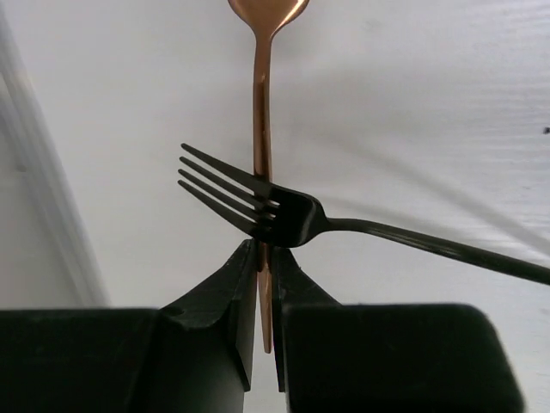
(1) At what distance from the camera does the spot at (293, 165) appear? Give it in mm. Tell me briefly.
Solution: The spot at (293, 165) has a depth from the camera of 193 millimetres.
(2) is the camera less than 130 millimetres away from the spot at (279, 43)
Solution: no
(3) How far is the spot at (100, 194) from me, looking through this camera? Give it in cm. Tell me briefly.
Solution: Relative to the camera, the spot at (100, 194) sits at a depth of 27.0 centimetres.
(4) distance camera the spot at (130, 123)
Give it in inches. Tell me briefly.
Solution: The spot at (130, 123) lies at roughly 9.0 inches from the camera.
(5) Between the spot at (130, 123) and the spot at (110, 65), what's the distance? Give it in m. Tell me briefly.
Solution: Measured point to point, the spot at (130, 123) and the spot at (110, 65) are 0.037 metres apart.
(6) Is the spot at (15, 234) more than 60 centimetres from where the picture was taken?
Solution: no
